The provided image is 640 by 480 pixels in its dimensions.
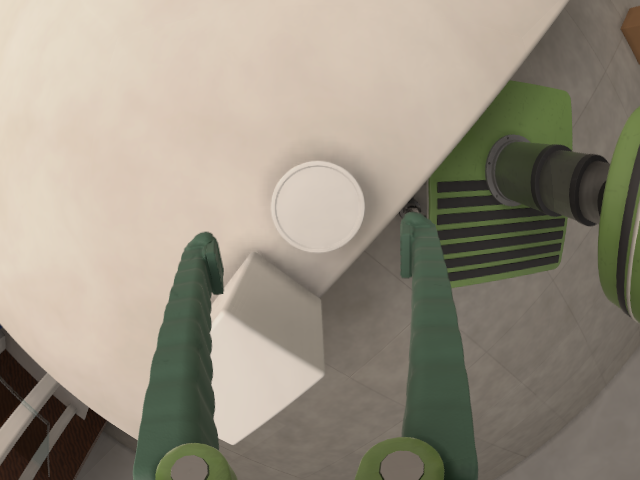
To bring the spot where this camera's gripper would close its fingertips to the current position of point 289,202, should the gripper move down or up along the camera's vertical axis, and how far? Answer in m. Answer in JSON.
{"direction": "up", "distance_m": 0.049}

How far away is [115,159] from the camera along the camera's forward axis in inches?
15.83

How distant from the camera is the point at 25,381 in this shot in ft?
3.92

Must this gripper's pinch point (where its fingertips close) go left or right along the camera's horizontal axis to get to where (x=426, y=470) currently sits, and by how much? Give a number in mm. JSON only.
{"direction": "right", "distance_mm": 30}

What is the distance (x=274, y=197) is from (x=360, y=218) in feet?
0.35

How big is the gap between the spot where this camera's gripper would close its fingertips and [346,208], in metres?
0.14

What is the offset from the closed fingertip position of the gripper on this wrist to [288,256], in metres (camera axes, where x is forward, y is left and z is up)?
(0.228, 0.041, -0.021)

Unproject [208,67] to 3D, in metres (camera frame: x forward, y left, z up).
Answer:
(0.366, 0.163, 0.252)

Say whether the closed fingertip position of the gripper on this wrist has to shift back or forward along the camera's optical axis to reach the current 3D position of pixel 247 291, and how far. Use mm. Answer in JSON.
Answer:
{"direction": "forward", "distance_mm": 115}

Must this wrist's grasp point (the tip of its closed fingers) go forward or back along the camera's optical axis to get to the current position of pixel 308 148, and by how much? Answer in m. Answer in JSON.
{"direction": "forward", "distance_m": 0.177}

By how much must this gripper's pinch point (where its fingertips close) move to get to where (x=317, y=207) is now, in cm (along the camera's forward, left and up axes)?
(12.5, -0.5, 4.4)

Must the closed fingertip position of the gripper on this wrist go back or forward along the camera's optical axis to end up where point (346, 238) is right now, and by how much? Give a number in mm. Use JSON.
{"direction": "forward", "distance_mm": 137}

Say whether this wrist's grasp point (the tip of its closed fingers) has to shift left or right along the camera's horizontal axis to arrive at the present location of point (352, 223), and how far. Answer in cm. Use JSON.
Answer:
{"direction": "right", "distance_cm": 4.8}

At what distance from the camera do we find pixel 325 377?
1.53 m

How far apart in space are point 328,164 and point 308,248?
107mm

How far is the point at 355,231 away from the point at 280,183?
109mm

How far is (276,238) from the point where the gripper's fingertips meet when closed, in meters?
0.23

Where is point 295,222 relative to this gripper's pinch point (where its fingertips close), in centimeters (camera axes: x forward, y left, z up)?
(13.1, 2.2, 2.6)

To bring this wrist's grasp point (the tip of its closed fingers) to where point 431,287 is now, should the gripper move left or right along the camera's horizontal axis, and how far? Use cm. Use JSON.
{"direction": "right", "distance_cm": 5.7}

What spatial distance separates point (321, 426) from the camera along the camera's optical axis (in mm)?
1684
